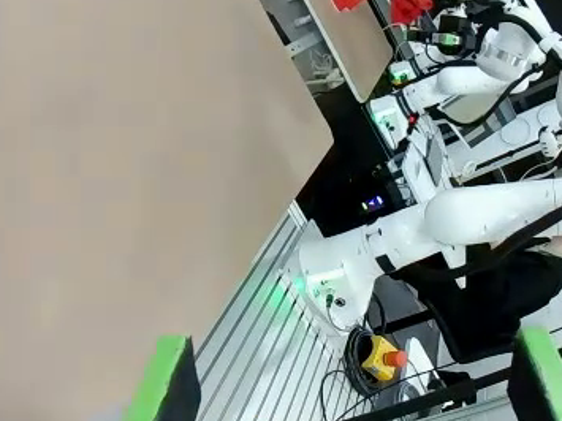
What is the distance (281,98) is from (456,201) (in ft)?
1.275

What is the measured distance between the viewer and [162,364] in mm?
124

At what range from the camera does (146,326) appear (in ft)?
1.834

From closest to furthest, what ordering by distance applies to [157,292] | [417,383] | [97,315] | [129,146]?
[97,315]
[157,292]
[129,146]
[417,383]

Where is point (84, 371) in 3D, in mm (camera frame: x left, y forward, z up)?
(173, 470, -139)

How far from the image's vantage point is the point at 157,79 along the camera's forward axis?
2.454 feet

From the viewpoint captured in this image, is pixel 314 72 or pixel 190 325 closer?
pixel 190 325

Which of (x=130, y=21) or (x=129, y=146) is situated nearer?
(x=129, y=146)

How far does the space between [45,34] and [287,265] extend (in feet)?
2.294

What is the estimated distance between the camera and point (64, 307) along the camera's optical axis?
478 millimetres

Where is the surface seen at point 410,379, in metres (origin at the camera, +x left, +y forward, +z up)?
(-0.295, 1.282, -0.397)

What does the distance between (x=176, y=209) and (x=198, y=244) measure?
5.0 centimetres

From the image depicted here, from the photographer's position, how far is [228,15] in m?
1.035

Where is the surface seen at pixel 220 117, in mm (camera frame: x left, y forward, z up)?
(92, 861, 139)

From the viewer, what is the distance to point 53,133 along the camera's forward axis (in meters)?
0.544

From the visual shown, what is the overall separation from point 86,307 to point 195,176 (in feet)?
0.929

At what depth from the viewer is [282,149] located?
101.2cm

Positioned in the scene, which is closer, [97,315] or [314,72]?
[97,315]

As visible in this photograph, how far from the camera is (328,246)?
117.5 cm

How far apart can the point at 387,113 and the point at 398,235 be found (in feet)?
4.247

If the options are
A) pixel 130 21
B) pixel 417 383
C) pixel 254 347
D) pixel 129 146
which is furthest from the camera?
pixel 417 383

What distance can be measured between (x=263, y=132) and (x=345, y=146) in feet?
4.257

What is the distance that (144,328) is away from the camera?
557 millimetres
